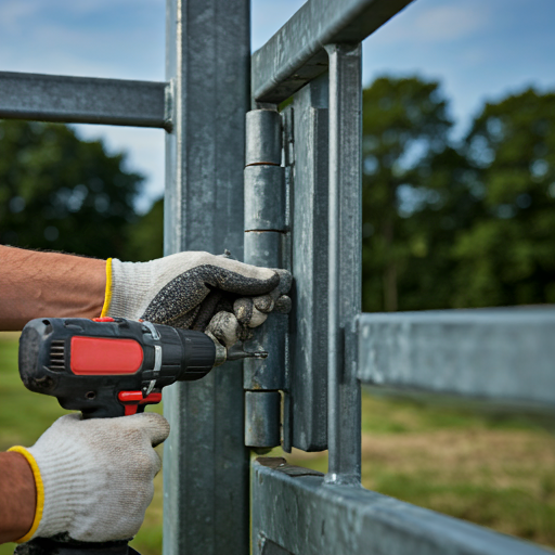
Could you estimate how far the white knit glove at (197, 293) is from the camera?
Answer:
about 1.046 meters
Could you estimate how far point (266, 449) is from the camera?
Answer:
about 1.085 meters
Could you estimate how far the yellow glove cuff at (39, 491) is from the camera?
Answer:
about 0.899 meters
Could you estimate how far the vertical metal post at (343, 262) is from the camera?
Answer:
about 0.853 meters
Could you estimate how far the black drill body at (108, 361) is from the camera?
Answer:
about 0.939 meters
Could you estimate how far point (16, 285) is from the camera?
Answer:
about 1.076 meters
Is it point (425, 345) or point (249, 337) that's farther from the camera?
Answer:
point (249, 337)
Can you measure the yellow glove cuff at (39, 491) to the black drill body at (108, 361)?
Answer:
about 0.139 meters
